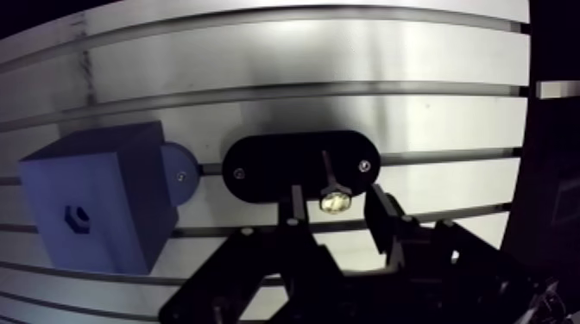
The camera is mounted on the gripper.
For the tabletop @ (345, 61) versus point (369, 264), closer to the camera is the tabletop @ (345, 61).
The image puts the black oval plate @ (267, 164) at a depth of 21.2 cm.
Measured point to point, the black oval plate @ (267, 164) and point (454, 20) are 16.6 cm apart.
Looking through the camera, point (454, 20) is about 19.2 cm away.
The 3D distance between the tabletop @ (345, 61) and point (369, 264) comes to 15.8 cm.
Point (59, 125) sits 21.4 cm from the camera.
